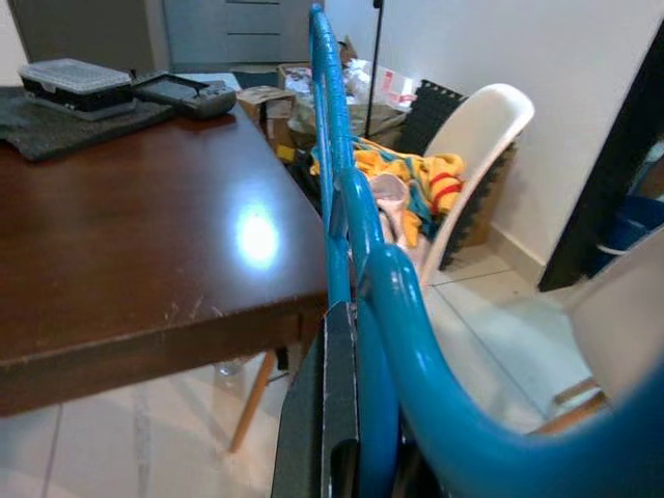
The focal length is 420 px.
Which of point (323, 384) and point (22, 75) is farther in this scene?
point (22, 75)

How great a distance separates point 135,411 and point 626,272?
40.09 inches

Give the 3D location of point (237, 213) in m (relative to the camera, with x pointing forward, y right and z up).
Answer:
(0.461, -0.108, 0.038)

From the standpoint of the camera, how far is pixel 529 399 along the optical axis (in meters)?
1.159

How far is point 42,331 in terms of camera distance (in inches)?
12.15

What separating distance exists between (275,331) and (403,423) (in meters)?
0.329

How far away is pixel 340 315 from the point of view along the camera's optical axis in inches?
3.59

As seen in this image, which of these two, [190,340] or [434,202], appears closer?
[190,340]

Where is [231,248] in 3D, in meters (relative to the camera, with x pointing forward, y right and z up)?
(0.410, -0.101, 0.000)

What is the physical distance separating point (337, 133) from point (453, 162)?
0.651 m

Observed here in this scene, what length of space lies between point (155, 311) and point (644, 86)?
4.144 ft

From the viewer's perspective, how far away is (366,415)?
66 millimetres

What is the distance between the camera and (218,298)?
1.169 ft

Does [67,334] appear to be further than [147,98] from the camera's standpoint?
No

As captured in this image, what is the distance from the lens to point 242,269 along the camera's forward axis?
0.388m

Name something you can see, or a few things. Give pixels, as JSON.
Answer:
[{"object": "blue hanger", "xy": [358, 260]}]

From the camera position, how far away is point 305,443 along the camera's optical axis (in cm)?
6.8

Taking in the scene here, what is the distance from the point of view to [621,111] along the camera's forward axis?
1133 millimetres
